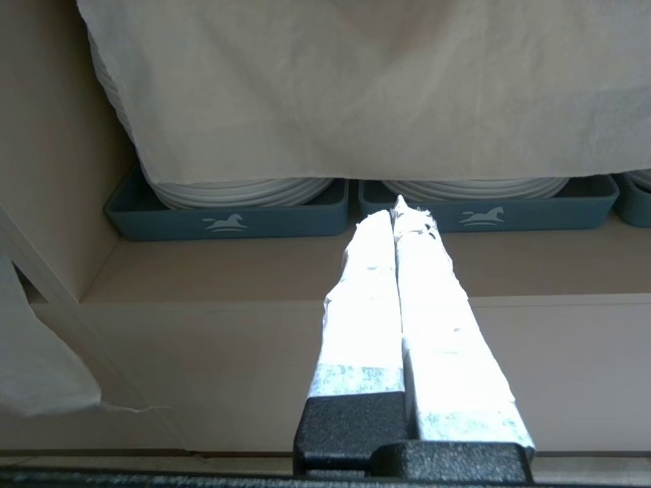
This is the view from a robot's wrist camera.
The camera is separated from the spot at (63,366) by 18.7 inches.
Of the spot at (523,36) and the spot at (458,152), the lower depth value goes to the spot at (523,36).
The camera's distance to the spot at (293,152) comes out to 15.5 inches.
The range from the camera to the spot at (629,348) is 15.9 inches.
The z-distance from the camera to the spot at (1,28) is 13.9 inches.
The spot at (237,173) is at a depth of 16.2 inches.
